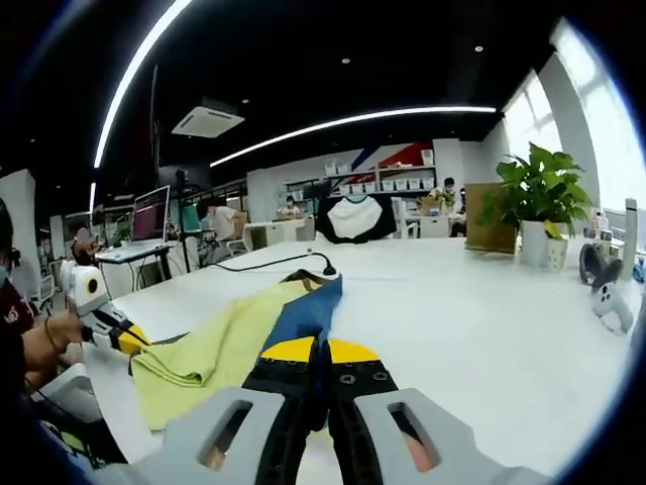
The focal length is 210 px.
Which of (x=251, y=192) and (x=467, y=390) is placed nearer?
(x=467, y=390)

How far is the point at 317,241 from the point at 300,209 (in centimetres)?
386.4

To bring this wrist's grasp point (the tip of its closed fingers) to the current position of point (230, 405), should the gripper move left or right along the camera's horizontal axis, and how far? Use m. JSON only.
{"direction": "left", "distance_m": 0.038}

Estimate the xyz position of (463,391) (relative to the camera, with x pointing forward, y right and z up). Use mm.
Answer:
(136, 143, -150)

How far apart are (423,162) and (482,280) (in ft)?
16.11

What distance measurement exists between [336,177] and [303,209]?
1257 millimetres

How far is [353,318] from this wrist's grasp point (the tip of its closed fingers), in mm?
223

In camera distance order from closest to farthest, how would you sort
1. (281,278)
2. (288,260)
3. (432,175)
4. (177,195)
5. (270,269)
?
(281,278) → (270,269) → (288,260) → (177,195) → (432,175)

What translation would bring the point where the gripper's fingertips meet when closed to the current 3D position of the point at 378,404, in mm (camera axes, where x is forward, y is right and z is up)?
(-78, 6, 5)

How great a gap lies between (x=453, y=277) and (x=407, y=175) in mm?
4821

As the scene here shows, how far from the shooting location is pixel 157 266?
73.78 inches

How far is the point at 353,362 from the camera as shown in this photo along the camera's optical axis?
80 mm

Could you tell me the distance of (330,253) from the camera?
2.864 ft

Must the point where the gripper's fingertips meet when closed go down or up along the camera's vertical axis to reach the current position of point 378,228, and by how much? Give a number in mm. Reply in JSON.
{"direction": "up", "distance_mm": 126}

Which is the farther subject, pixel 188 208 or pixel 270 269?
pixel 188 208

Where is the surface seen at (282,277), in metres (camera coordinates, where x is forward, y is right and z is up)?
(0.601, -0.110, -0.102)

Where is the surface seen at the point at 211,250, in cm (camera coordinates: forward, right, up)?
(232.6, -130.9, -9.8)

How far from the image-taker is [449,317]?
0.925 feet

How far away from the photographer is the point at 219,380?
0.19 meters

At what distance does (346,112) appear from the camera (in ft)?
11.01

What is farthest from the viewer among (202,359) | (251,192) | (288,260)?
(251,192)

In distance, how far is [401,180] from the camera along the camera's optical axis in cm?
461.3

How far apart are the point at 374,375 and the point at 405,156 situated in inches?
215.96

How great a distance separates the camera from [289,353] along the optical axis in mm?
86

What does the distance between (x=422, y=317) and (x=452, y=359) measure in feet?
0.37

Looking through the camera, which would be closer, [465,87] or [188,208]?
[188,208]

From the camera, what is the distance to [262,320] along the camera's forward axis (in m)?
0.33
